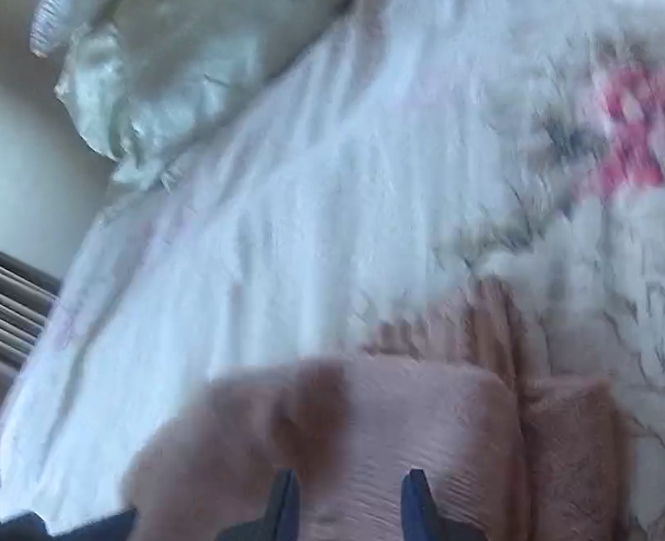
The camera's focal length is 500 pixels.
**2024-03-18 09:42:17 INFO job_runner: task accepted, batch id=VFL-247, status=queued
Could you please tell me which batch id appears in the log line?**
VFL-247

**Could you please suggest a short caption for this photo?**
A gripper reaches toward a pinkish-brown cloth on a bed.

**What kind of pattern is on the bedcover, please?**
A floral pattern with pink flowers

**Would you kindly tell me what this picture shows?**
The picture shows a robot or hand-held gripper's dark fingers near a soft pinkish-brown cloth lying on a light-coloured bedcover, with a shiny pale fabric item near the top left.

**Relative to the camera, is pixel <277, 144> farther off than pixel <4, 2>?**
nope

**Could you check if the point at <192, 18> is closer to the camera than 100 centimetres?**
yep

